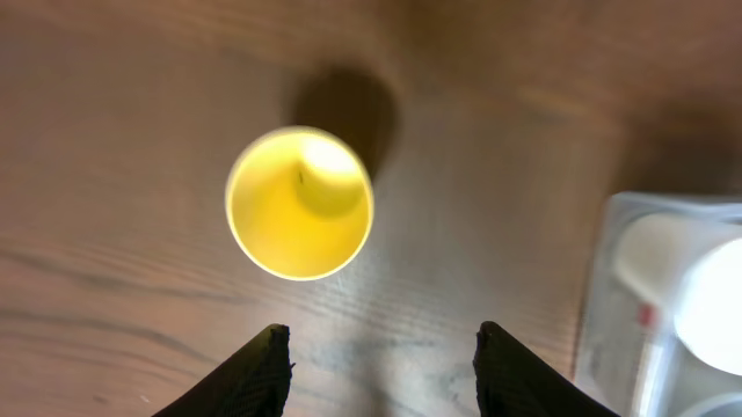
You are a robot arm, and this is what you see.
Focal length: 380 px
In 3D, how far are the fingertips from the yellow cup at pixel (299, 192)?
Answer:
about 19.1 cm
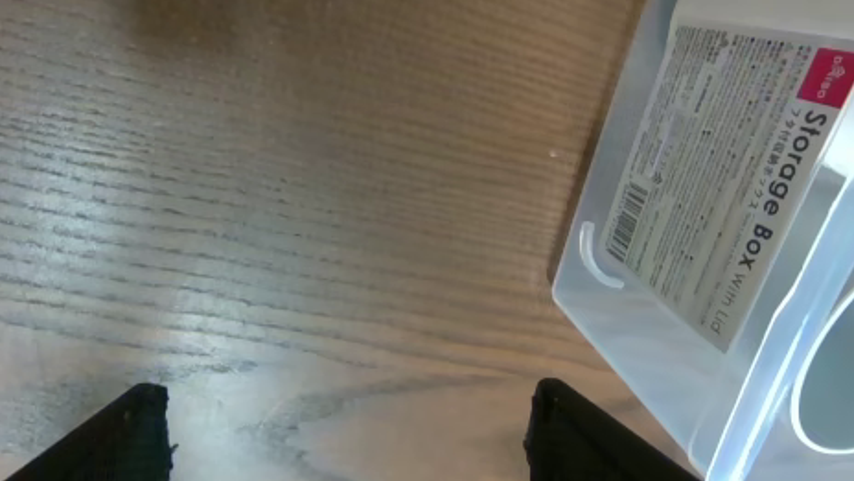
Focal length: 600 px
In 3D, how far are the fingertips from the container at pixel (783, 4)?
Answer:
about 14.6 cm
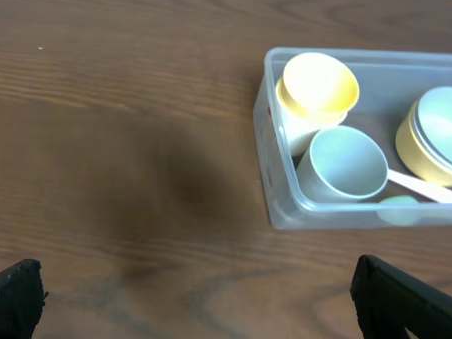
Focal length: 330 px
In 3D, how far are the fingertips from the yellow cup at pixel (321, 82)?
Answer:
about 29.9 cm
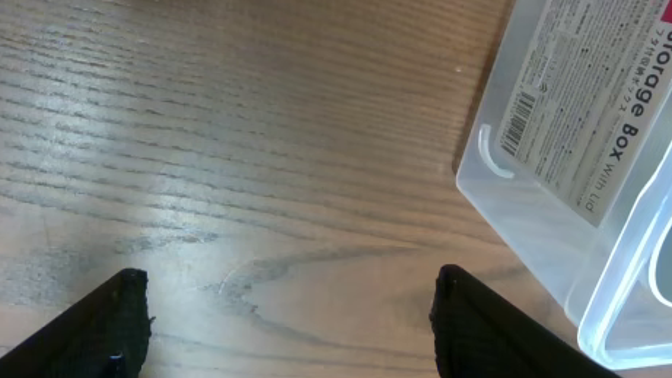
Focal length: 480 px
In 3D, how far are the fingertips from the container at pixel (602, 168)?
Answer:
about 11.1 cm
